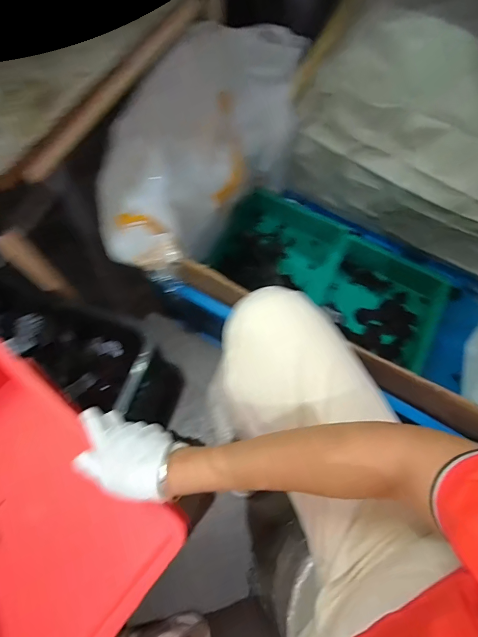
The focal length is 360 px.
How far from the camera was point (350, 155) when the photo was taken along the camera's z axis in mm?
768

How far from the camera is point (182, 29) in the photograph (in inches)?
20.81

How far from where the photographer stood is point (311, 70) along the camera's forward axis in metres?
0.689

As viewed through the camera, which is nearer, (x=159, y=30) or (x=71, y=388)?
(x=159, y=30)

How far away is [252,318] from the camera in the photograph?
432 millimetres

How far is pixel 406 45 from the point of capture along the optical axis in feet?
2.115

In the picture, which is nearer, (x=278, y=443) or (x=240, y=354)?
(x=278, y=443)

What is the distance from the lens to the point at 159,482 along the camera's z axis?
0.340 meters

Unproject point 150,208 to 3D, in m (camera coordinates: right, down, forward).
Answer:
(-0.144, -0.180, 0.589)

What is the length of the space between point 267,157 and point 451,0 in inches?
16.62

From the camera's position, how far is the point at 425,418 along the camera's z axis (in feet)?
1.899

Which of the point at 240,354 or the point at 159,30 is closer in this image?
the point at 240,354

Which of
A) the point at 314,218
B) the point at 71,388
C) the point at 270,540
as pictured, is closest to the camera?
the point at 71,388

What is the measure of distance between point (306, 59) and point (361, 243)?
0.396m

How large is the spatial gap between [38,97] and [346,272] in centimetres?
67.8

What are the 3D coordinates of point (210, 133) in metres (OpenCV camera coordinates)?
(-0.054, -0.345, 0.672)

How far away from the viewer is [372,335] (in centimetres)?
82.8

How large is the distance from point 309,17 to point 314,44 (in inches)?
1.66

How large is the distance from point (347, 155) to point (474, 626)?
77.6 centimetres

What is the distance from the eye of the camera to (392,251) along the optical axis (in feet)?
2.968

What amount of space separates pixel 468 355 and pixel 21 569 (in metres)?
0.902

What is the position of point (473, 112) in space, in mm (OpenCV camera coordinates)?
(422, -371, 649)

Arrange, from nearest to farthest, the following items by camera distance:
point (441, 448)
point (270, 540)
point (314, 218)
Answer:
point (441, 448) < point (270, 540) < point (314, 218)
